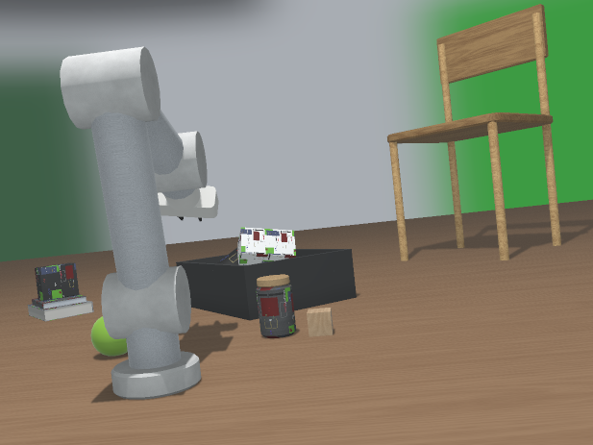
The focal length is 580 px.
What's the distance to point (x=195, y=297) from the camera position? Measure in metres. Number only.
1.51

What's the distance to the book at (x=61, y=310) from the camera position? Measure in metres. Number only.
1.58

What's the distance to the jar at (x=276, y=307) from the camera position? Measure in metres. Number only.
1.06

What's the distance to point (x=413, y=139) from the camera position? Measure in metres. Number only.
2.12

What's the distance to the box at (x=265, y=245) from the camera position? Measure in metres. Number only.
1.39

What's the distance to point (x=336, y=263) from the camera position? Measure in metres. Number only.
1.41

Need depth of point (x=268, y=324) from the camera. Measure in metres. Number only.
1.07

